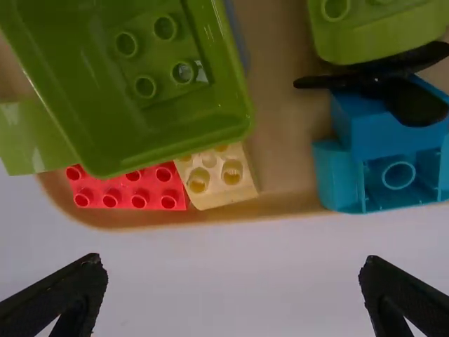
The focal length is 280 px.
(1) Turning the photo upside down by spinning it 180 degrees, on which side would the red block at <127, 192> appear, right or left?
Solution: right
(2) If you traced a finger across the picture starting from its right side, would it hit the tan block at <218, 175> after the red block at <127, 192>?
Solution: no
